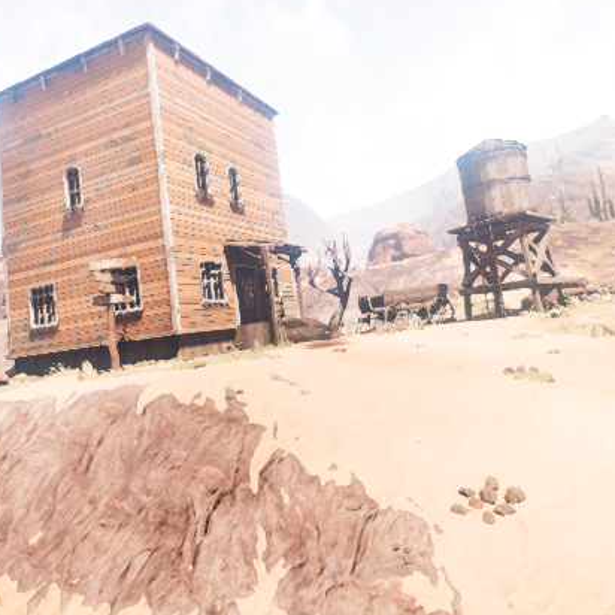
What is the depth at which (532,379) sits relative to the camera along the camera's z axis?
30.5 ft

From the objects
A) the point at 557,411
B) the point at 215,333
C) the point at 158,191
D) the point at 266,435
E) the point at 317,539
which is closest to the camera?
the point at 317,539

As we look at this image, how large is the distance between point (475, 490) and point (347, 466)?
1500 millimetres

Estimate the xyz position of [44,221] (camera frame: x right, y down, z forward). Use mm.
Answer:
(-9649, -3226, 18033)

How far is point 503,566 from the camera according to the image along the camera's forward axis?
13.9 ft

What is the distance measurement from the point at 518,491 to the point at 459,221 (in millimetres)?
67363

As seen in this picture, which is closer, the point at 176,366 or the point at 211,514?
the point at 211,514

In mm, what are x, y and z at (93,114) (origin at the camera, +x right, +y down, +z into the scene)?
(-7522, -6865, 16862)

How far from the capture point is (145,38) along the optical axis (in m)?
15.7

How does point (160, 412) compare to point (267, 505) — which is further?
point (160, 412)

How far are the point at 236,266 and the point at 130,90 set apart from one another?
23.1 feet

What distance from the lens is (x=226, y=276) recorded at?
17909 mm

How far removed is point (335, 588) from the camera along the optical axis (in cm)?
480

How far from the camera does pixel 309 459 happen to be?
6.23 meters

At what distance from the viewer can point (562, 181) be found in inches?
2378

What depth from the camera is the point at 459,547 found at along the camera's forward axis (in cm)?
456

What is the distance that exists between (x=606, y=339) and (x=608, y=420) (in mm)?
6878

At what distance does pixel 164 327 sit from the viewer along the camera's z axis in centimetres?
1557

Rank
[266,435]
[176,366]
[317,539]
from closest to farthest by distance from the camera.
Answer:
[317,539], [266,435], [176,366]

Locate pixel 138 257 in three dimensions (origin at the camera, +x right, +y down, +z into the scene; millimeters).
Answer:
(-5531, -1700, 16006)

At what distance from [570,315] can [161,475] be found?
1387cm

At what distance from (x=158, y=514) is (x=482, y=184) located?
15.0 metres

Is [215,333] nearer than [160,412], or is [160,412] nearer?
[160,412]
